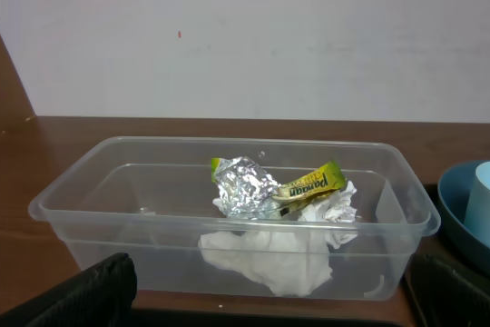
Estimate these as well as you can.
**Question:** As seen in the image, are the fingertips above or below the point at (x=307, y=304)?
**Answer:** above

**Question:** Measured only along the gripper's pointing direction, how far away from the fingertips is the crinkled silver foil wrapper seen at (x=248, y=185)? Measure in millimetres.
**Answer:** 203

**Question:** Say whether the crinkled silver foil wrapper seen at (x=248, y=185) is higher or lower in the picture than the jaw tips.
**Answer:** higher

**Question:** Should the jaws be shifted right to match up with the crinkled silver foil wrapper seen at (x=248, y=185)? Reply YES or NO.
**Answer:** NO

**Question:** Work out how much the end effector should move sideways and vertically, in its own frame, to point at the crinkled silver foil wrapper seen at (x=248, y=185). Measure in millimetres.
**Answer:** left 25, then down 87

